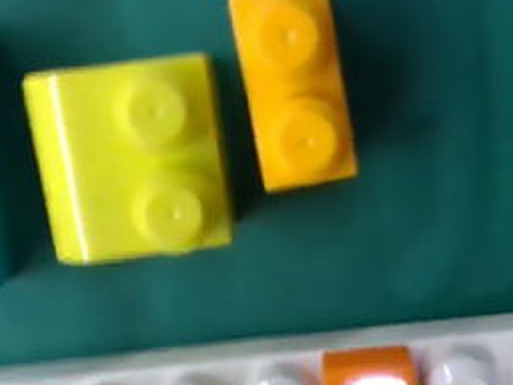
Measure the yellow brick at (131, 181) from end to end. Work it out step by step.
Real size ≈ 6.3 cm
Edge pixels: (115, 64), (141, 255)
Size in pixels = √((141 - 115)² + (255 - 64)²) = 193 px
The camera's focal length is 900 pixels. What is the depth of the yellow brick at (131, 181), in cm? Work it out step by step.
Depth = focal length · real size / size in pixels = 900 · 6.3 / 193 = 29.4 cm
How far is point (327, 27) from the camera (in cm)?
27.8
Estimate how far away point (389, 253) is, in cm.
34.4
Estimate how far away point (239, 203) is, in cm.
34.0
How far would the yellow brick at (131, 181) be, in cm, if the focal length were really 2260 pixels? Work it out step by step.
Depth = focal length · real size / size in pixels = 2260 · 6.3 / 193 = 73.8 cm
